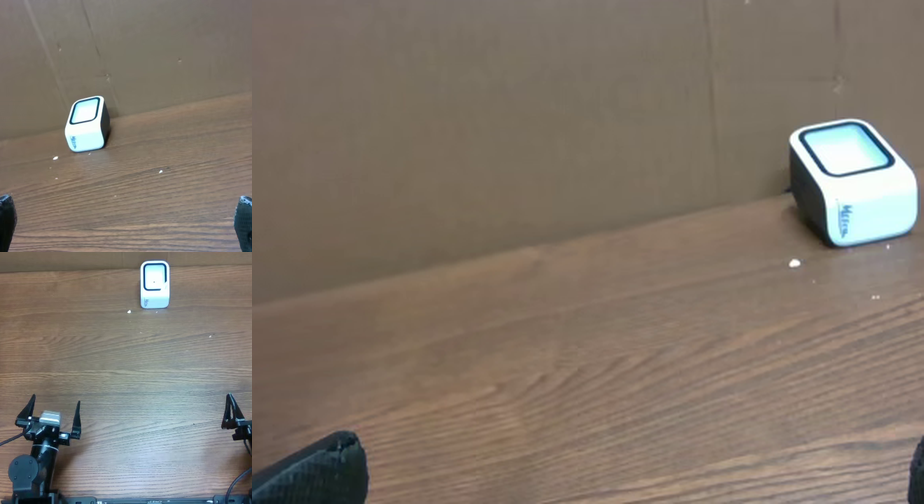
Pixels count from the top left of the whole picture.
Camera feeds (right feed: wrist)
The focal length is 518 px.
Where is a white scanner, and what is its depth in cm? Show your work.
Pixel: (851, 181)
Edge pixels: (792, 193), (910, 170)
Size in pixels = sqrt((910 - 792)^2 + (193 - 170)^2) = 120 px
Real size: about 11.4 cm
Distance = focal length * real size / size in pixels = 518 * 11.4 / 120 = 49.2 cm
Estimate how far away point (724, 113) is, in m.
0.592
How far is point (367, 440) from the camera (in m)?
0.373
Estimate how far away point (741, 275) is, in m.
0.487
